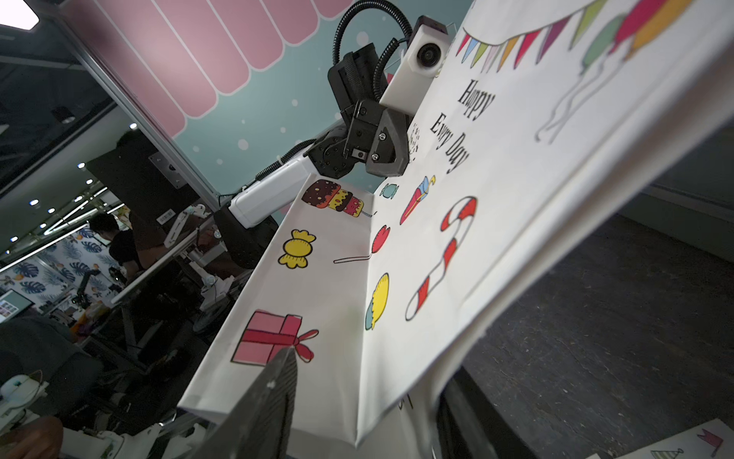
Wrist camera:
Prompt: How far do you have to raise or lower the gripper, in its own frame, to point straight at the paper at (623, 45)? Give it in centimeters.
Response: up: 10 centimeters

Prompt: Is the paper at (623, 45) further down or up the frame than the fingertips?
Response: up

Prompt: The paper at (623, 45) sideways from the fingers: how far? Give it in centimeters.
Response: right: 6 centimeters

